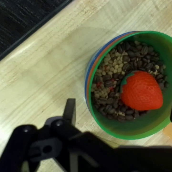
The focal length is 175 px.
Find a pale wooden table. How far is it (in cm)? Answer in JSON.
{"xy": [46, 60], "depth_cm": 20.9}
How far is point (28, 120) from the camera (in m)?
0.22
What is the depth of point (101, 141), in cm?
9.0
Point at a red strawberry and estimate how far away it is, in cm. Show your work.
Position in the image: (141, 92)
Endpoints: (120, 90), (161, 90)
Apparent size = 161 - 120 = 41 px
Physical size ~ 4.5 cm
Distance from the camera = focal length * physical size / apparent size = 175 * 4.5 / 41 = 19.2 cm
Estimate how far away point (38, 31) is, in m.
0.20
